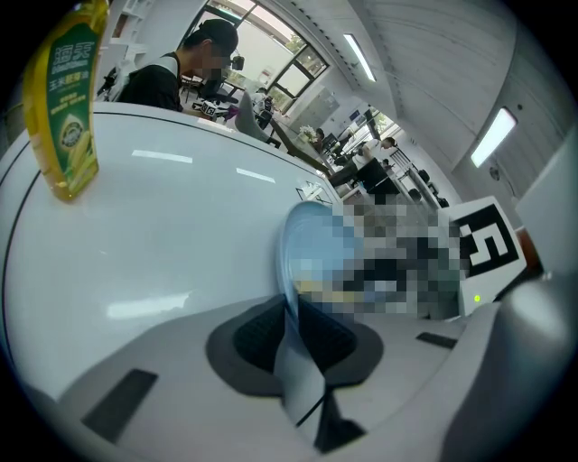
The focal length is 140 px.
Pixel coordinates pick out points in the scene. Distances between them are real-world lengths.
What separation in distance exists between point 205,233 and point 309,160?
4.418ft

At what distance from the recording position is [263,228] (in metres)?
0.175

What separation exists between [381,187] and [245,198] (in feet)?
8.725

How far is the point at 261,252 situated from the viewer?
0.506 ft

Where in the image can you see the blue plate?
[302,239]

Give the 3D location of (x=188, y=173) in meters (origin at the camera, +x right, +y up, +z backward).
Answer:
(-0.124, 0.068, -0.136)

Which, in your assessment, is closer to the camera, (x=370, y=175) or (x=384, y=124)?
(x=370, y=175)

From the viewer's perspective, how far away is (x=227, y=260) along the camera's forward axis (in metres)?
0.123

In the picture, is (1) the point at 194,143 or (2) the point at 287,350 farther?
(1) the point at 194,143

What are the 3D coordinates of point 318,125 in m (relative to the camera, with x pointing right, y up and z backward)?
(0.903, 3.349, -3.713)

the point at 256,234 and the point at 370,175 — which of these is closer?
the point at 256,234

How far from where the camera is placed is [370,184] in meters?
2.183

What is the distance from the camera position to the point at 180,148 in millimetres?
142

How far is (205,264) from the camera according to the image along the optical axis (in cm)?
10.7

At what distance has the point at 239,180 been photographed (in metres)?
0.191

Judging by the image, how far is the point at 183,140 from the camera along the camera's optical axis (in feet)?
0.498

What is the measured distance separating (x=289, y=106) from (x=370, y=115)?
2.632m

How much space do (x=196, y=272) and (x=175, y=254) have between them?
0.023m
